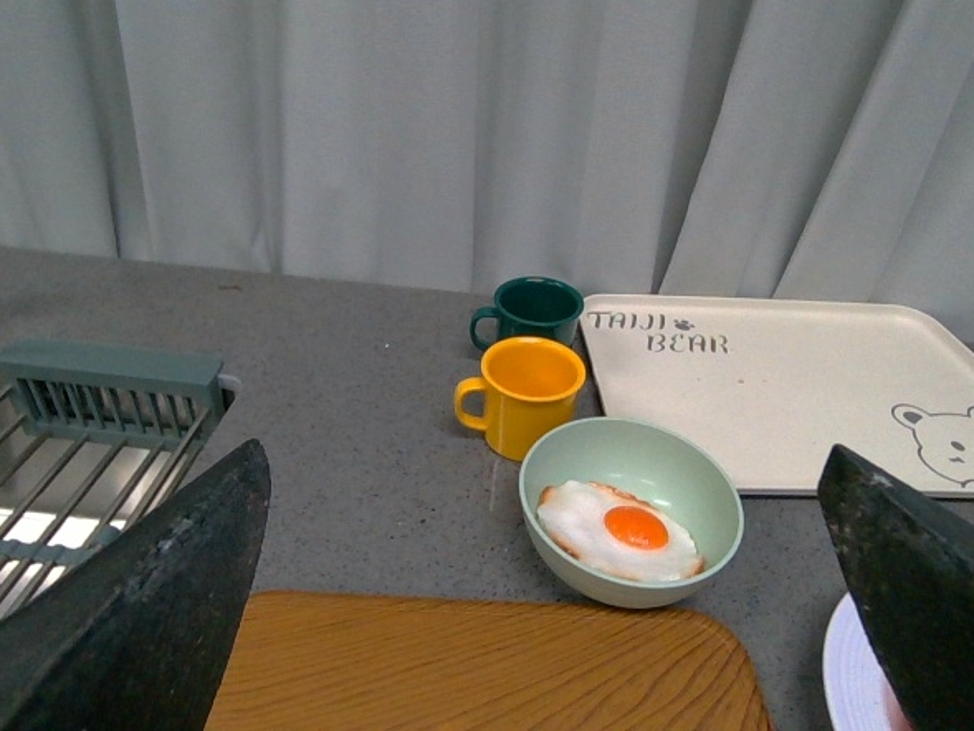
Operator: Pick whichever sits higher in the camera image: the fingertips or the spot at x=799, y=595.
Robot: the fingertips
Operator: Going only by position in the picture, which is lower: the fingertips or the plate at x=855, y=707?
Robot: the plate at x=855, y=707
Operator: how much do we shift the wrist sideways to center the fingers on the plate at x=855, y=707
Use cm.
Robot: 17.5 right
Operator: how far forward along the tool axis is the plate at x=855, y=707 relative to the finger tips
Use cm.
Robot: 10.9
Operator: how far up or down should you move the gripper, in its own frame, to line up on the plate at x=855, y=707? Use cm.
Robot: 24.8 down
